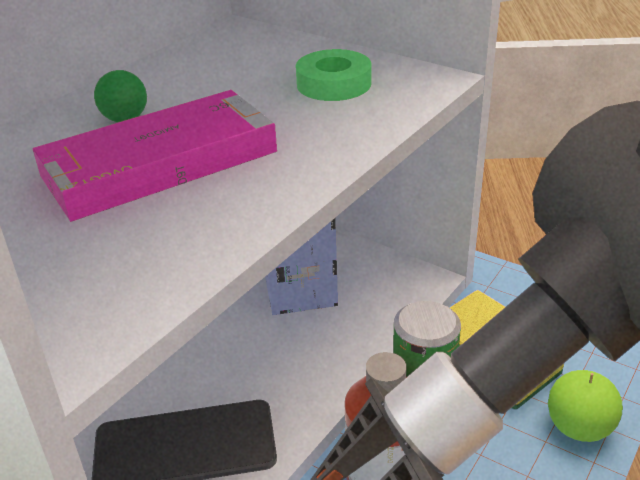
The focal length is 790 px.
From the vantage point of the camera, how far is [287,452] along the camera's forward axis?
668 mm

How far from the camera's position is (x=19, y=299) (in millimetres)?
353

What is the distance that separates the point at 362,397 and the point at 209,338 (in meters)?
0.24

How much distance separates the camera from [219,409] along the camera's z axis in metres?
0.70

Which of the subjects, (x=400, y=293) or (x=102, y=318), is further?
(x=400, y=293)

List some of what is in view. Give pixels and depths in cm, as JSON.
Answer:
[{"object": "phone", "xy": [187, 444], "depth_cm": 66.8}, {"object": "box", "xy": [153, 153], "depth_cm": 56.6}]

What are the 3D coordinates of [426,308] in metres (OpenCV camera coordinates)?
(0.086, 0.055, 0.633)

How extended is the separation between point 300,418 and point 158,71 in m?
0.35

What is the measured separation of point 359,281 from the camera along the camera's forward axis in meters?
0.85

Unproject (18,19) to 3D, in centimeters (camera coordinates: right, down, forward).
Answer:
(-24.7, -18.1, 64.5)

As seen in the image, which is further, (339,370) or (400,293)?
(400,293)

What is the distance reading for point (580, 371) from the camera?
2.236 feet

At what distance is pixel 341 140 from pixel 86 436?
0.34 meters

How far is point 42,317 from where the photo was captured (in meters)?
0.47

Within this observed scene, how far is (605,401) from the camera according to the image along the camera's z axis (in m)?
0.66

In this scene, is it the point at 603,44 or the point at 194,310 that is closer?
the point at 194,310

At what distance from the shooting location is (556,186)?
17.32 inches

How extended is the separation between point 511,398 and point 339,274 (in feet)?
1.45
